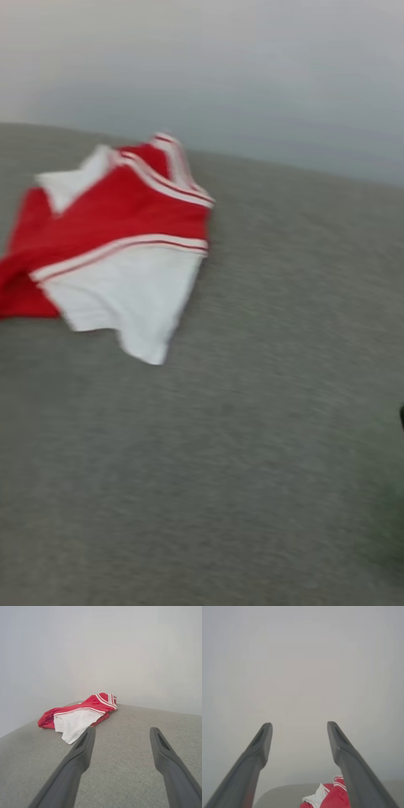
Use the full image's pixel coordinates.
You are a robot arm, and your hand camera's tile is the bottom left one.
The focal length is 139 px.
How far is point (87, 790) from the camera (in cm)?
22.2
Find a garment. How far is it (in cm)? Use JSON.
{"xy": [79, 717], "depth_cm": 39.2}
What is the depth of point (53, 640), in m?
0.69
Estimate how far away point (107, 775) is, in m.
0.24
